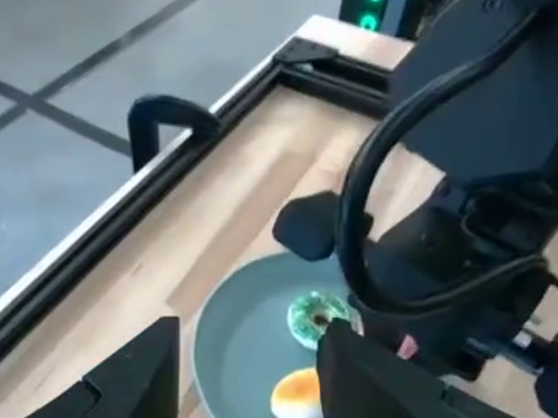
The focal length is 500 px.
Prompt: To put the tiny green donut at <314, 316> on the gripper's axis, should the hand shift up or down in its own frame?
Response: down

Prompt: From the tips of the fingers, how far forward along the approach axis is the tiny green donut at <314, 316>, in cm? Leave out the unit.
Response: 25.2

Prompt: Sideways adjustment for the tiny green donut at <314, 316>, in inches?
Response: right: 2.7

